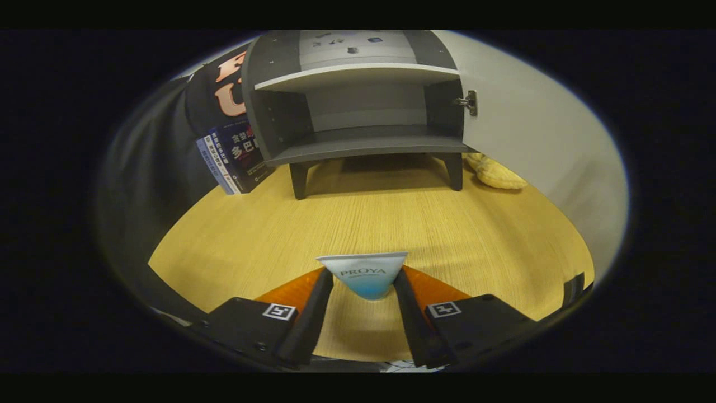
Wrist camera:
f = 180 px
Q: Give the depth of the point at x=316, y=289 relative to the camera. (Unit: millimeters) Roughly is fine. Answer in JSON.
A: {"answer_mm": 103}
Q: Give the depth of the point at x=455, y=316 relative to the camera. (Unit: millimeters) Roughly is fine. Answer in JSON.
A: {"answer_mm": 61}
Q: Give the depth of the point at x=424, y=293 relative to the camera. (Unit: millimeters) Roughly is fine. Answer in JSON.
A: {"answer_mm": 95}
Q: Give the depth of the point at x=416, y=295 relative to the camera. (Unit: millimeters) Roughly is fine. Answer in JSON.
A: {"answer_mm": 94}
